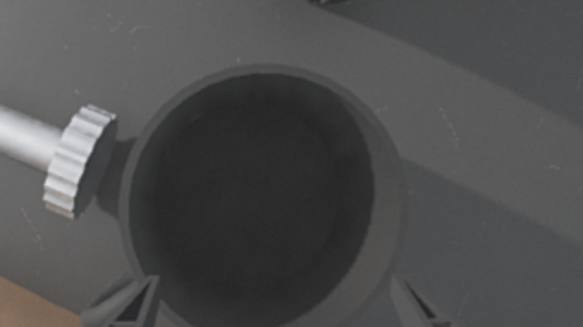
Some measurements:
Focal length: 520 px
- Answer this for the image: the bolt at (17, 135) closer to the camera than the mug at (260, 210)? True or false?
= true
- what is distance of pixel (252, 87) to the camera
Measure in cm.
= 18.8
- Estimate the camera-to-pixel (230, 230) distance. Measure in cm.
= 23.8
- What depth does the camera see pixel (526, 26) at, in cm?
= 26.8
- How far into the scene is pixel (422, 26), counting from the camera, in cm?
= 25.8
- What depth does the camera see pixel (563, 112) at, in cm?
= 27.2
